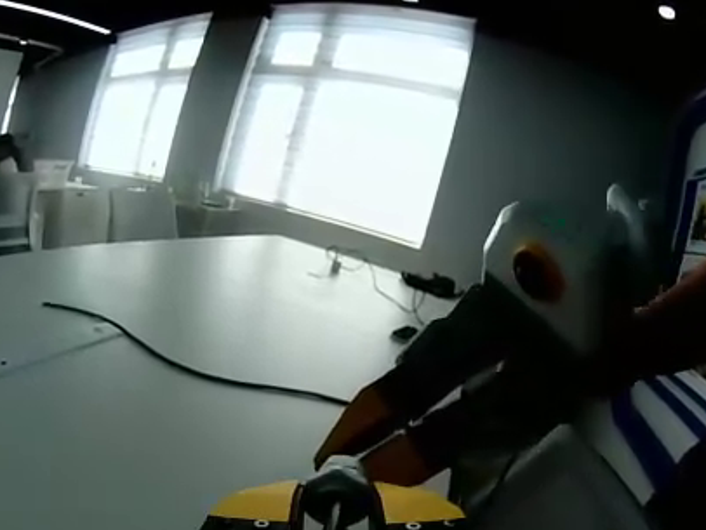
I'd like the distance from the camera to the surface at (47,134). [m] 4.096 meters.
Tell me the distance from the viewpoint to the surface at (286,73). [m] The camera is 2.889 meters from the surface at (286,73).
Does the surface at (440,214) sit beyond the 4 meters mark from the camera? No
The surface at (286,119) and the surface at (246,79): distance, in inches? approx 25.3 inches
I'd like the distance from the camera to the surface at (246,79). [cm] Estimated at 298.5 centimeters.
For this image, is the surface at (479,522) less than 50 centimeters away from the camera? Yes
